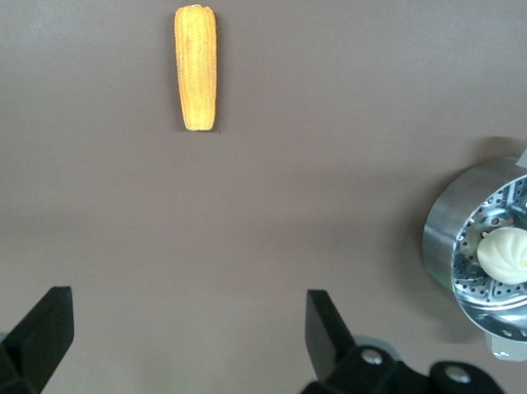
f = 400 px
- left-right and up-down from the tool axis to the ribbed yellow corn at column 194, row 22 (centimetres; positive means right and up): [-1.6, 18.1]
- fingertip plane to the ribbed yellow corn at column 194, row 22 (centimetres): 33.5
